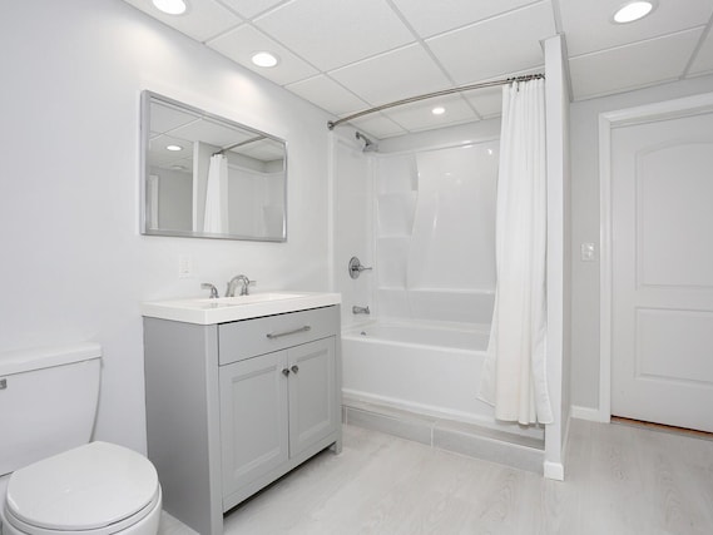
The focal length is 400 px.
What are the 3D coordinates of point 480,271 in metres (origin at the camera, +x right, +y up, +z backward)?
(0.98, -0.03, -3.21)

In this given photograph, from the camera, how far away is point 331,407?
84.7 inches

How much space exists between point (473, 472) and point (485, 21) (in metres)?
2.18

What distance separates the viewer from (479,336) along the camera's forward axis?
10.2 ft

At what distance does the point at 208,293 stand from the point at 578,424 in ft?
8.31

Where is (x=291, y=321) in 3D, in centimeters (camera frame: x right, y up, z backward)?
(-31, -25, -187)

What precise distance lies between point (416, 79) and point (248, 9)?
1108 millimetres

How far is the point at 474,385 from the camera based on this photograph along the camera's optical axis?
2.40 metres

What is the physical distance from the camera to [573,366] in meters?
2.86

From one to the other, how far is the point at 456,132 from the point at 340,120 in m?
1.00

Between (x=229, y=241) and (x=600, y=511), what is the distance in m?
2.14

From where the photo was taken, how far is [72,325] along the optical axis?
148cm

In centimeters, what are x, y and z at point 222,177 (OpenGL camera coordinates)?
(-72, 49, -213)

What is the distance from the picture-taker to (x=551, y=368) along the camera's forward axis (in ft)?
6.78

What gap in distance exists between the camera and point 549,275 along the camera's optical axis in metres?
2.06

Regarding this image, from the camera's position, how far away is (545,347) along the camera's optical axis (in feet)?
6.86

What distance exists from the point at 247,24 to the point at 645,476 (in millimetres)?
2914

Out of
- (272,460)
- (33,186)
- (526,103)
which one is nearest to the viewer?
(33,186)

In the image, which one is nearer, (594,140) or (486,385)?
(486,385)

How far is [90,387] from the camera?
1412 millimetres

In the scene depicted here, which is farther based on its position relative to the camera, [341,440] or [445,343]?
[445,343]

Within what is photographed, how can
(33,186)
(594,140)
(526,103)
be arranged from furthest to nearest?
(594,140)
(526,103)
(33,186)

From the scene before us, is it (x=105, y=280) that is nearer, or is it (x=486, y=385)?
(x=105, y=280)
